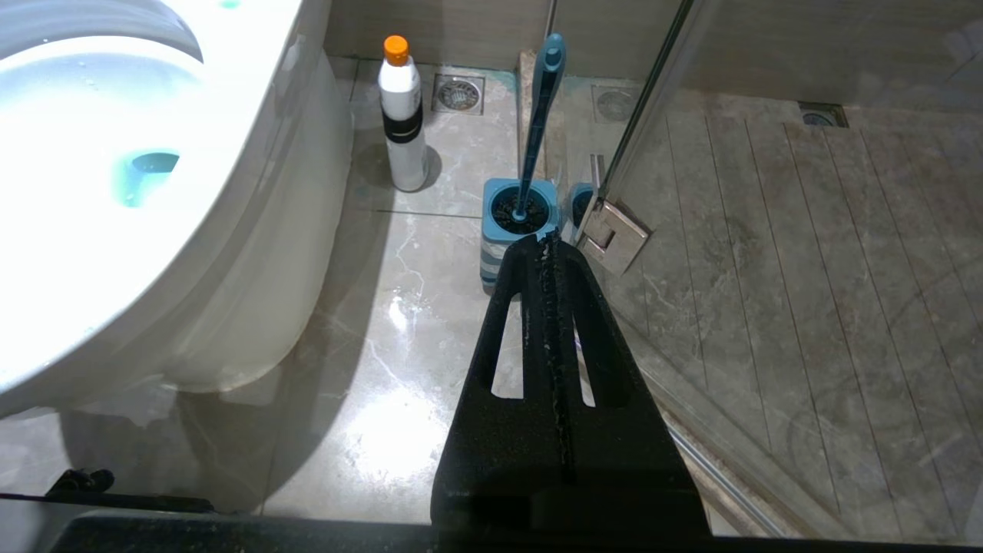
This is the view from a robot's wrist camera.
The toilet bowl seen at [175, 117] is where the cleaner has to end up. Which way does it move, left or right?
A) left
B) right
A) left
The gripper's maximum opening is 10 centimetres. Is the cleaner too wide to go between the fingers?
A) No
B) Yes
A) No
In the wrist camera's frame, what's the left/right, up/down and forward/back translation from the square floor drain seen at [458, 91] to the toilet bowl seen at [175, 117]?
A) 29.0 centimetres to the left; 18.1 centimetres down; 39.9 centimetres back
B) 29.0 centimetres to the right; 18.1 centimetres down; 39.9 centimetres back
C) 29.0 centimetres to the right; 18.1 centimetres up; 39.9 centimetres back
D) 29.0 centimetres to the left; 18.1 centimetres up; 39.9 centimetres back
A) 29.0 centimetres to the left; 18.1 centimetres down; 39.9 centimetres back
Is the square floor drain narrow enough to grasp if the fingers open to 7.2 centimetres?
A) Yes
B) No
B) No
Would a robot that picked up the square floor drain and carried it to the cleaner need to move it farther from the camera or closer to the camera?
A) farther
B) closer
B) closer
